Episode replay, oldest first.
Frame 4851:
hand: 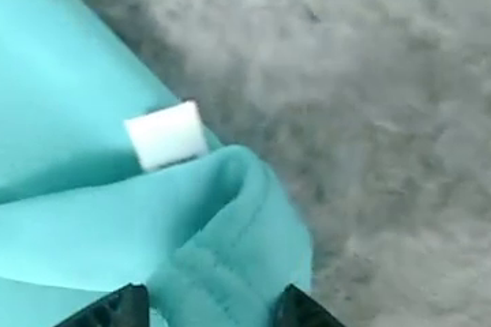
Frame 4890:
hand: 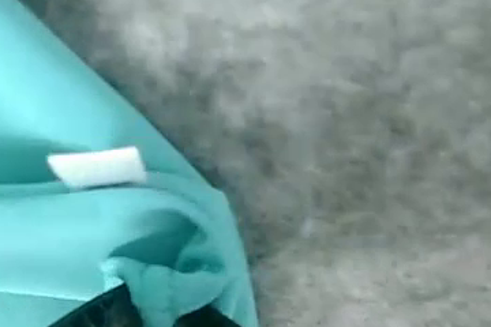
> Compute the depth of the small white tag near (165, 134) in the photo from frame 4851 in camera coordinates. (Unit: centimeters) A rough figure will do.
13 centimeters.
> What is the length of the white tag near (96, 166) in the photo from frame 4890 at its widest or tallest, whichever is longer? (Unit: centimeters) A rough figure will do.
2 centimeters.
